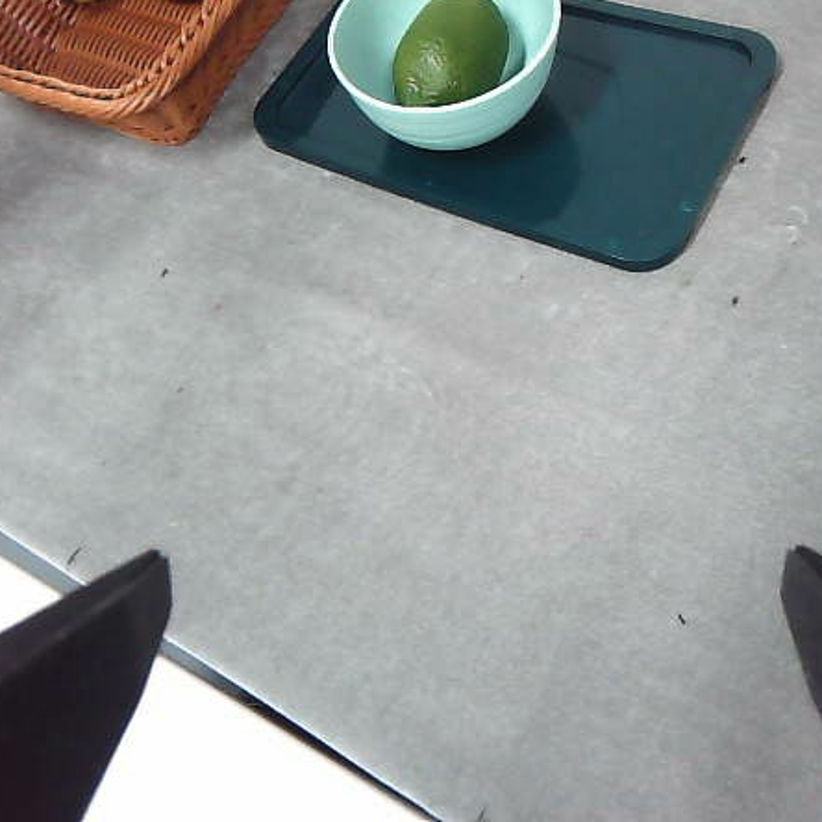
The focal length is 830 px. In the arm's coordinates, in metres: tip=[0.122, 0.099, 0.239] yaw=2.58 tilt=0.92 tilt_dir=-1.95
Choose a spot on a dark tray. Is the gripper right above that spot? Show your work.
Dark tray: pixel (647, 136)
Where the gripper would land: (613, 751)
Offset right in the image ≈ 0.041 m
Offset up in the image ≈ 0.300 m
Image right, in the arm's axes = (cos(yaw), sin(yaw)) = (cos(2.58), sin(2.58)) = (-0.846, 0.533)
Image up, in the arm's axes = (-sin(yaw), cos(yaw)) = (-0.533, -0.846)
Move = offset right * image right + offset up * image up = 0.041 * (-0.846, 0.533) + 0.300 * (-0.533, -0.846) = (-0.195, -0.232) m
Goal = tip + move = (0.122, 0.099) + (-0.195, -0.232) = (-0.073, -0.133) m
Distance to move = sqrt((-0.195)^2 + (-0.232)^2) = 0.303 m
Lined up (within 0.02 m)? 0.303 >= 0.02, so no
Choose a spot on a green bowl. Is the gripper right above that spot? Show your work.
Green bowl: pixel (406, 108)
Where the gripper would land: (613, 751)
Offset right in the image ≈ -0.072 m
Offset up in the image ≈ 0.277 m
Image right, in the arm's axes = (cos(yaw), sin(yaw)) = (cos(2.58), sin(2.58)) = (-0.846, 0.533)
Image up, in the arm's axes = (-sin(yaw), cos(yaw)) = (-0.533, -0.846)
Move = offset right * image right + offset up * image up = -0.072 * (-0.846, 0.533) + 0.277 * (-0.533, -0.846) = (-0.087, -0.273) m
Goal = tip + move = (0.122, 0.099) + (-0.087, -0.273) = (0.035, -0.174) m
Distance to move = sqrt((-0.087)^2 + (-0.273)^2) = 0.287 m
Lined up (within 0.02 m)? 0.287 >= 0.02, so no
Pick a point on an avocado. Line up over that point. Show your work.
Avocado: pixel (448, 47)
Where the gripper would land: (613, 751)
Offset right in the image ≈ -0.052 m
Offset up in the image ≈ 0.317 m
Image right, in the arm's axes = (cos(yaw), sin(yaw)) = (cos(2.58), sin(2.58)) = (-0.846, 0.533)
Image up, in the arm's axes = (-sin(yaw), cos(yaw)) = (-0.533, -0.846)
Move = offset right * image right + offset up * image up = -0.052 * (-0.846, 0.533) + 0.317 * (-0.533, -0.846) = (-0.125, -0.296) m
Goal = tip + move = (0.122, 0.099) + (-0.125, -0.296) = (-0.003, -0.197) m
Distance to move = sqrt((-0.125)^2 + (-0.296)^2) = 0.321 m
Lined up to begin with (within 0.02 m)? 0.321 >= 0.02, so no
